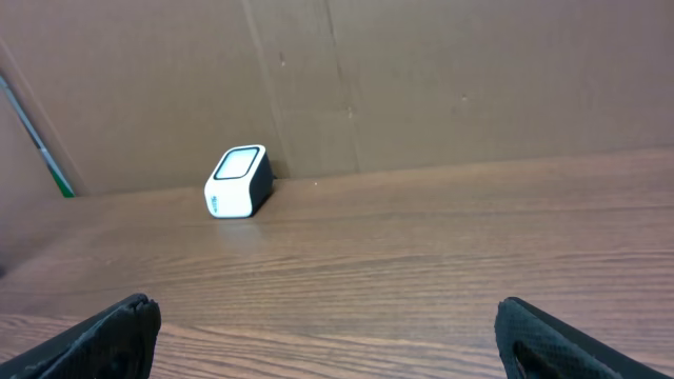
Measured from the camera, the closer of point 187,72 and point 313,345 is point 313,345.
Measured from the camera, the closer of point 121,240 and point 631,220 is point 631,220.
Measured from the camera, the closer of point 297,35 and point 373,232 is point 373,232.
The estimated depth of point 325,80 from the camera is 23.4 in.
